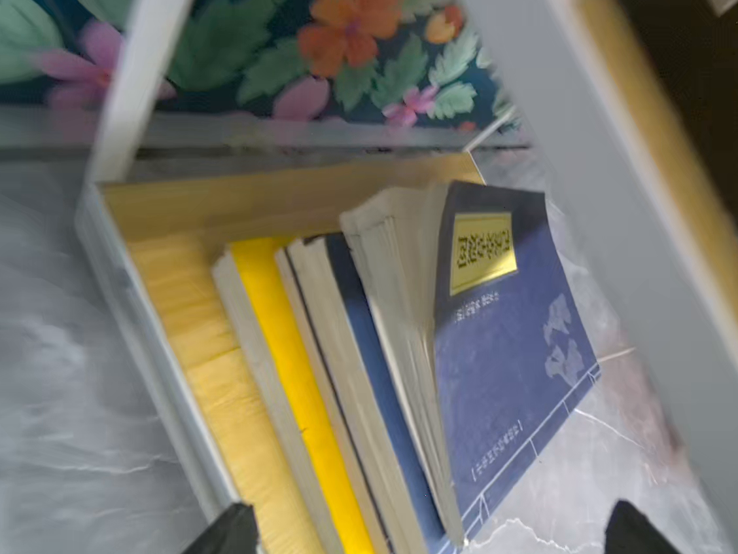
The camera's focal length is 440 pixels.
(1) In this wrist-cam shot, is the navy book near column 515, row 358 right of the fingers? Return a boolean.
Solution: True
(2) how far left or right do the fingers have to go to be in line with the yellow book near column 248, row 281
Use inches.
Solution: 2.9 inches to the left.
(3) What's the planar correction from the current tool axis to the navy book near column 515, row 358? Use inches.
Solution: 1.8 inches to the right, 2.1 inches down.
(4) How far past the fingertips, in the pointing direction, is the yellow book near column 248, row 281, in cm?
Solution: 10.0 centimetres.
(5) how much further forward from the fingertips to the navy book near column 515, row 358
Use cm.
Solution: 12.9 centimetres.
